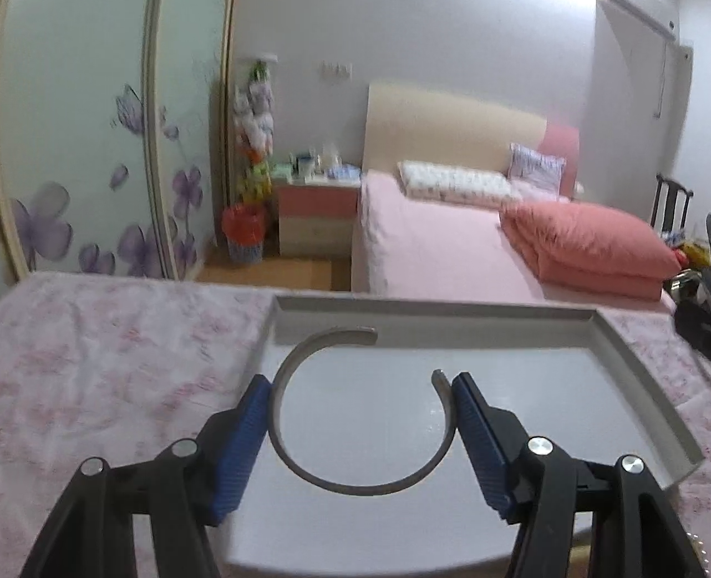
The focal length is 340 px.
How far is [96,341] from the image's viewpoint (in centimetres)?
24.6

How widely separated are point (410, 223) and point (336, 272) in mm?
629

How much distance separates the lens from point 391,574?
0.104m

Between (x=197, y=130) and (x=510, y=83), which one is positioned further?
(x=510, y=83)

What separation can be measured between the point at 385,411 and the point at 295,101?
2.056m

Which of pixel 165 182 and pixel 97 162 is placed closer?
pixel 97 162

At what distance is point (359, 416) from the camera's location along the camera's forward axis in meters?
0.216

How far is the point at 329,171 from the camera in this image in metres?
1.868

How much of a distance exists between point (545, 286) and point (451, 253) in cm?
36.0

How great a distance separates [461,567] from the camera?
4.14 inches

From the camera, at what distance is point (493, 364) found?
0.266 meters

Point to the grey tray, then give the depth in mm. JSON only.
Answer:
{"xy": [642, 379], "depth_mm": 216}

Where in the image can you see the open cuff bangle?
(359, 484)

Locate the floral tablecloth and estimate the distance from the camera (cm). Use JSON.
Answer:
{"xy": [87, 379], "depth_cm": 20.8}

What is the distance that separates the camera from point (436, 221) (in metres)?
1.427

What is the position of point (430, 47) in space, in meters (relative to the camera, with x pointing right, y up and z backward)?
(0.440, 1.464, -1.649)

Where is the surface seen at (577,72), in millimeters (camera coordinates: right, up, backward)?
(1519, 1517, -1628)

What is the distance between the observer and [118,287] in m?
0.323

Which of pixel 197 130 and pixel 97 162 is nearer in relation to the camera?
pixel 97 162

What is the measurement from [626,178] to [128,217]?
3221 millimetres
